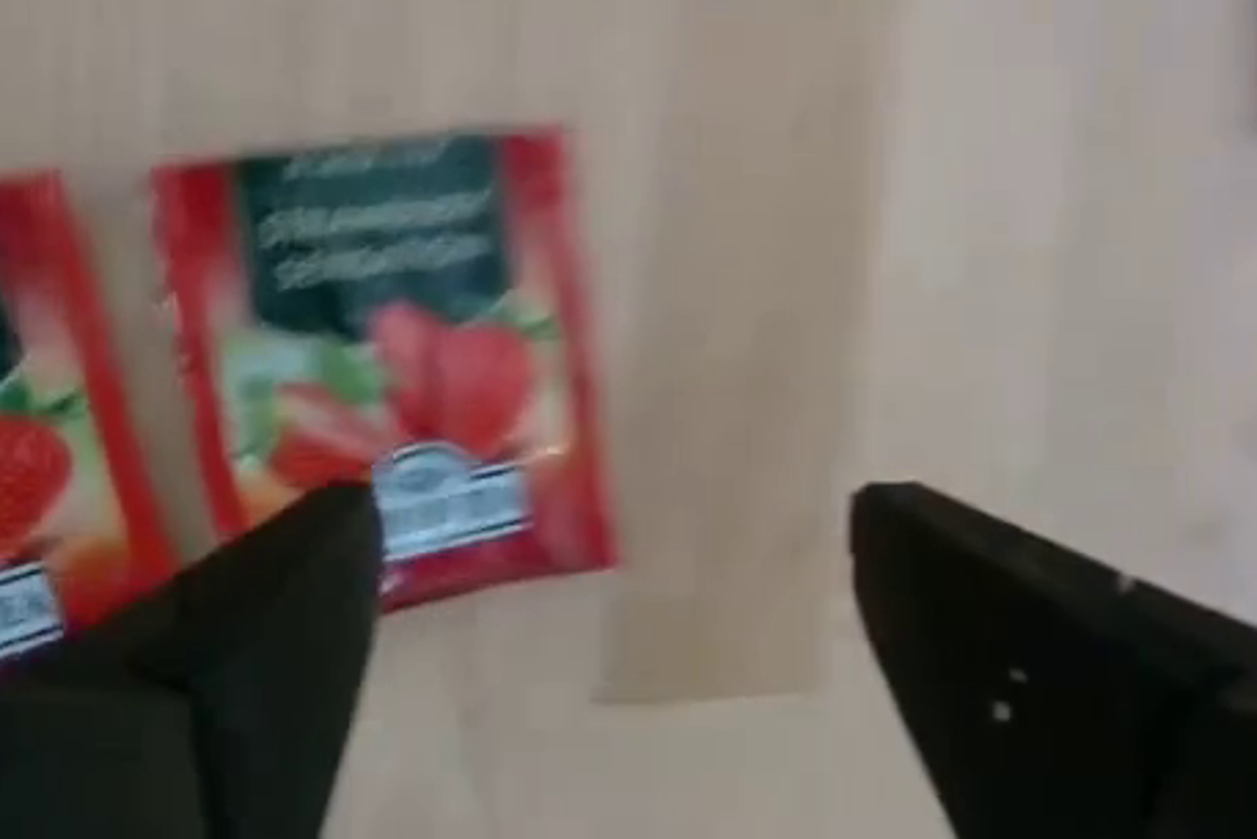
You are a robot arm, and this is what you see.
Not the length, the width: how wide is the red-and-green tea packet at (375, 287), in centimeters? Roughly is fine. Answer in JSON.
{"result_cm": 6}
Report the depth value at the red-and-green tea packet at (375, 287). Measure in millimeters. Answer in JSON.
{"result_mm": 141}
